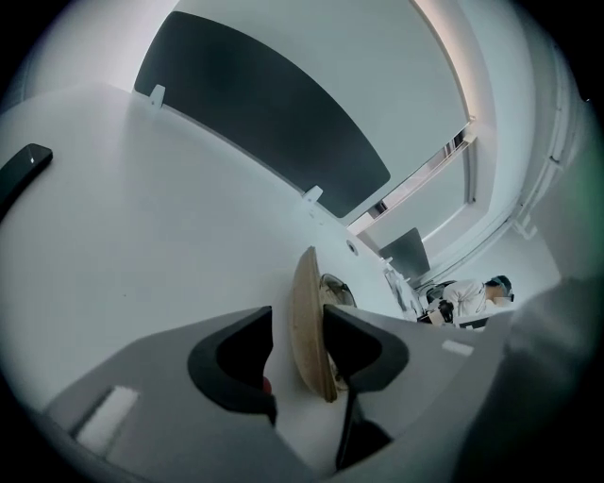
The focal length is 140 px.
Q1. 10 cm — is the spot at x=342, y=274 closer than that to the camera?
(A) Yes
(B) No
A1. (B) No

